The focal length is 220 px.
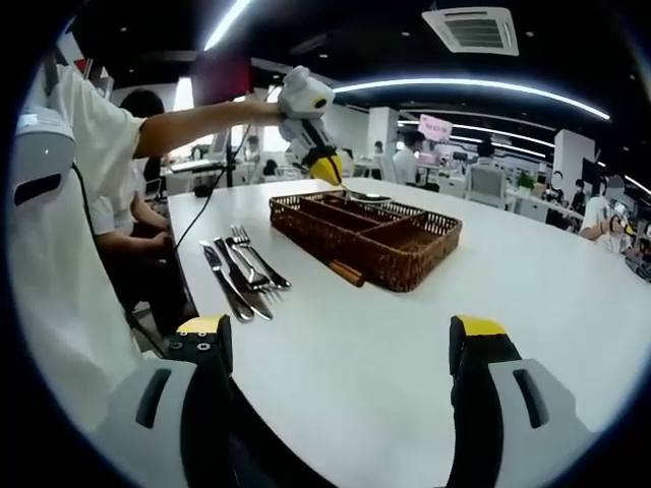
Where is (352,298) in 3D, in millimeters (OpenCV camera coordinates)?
(21, 83, 242)

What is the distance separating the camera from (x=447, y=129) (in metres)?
2.59

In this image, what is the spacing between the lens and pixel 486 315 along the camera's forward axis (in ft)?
0.65

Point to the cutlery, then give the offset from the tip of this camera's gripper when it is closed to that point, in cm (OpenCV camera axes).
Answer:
(250,276), offset (-12.2, 0.9, 13.9)

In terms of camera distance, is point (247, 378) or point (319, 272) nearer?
point (247, 378)

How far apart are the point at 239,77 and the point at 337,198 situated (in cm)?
74.3

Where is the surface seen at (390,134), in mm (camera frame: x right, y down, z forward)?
(1471, -2450, 5202)

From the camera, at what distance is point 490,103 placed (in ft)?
9.85

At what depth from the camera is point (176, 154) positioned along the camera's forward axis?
2.65m

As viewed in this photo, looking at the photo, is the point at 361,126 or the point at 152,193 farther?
the point at 361,126

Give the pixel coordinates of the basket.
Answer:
(406, 249)

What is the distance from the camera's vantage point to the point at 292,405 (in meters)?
0.11

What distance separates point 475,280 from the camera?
27.9cm

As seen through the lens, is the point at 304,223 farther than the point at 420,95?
No

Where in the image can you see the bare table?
(529, 273)

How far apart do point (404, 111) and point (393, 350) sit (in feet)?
19.84

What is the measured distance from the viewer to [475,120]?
380.0 cm

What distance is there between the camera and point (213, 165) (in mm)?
846

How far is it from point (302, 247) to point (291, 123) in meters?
0.21

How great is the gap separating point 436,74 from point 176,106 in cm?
497.9
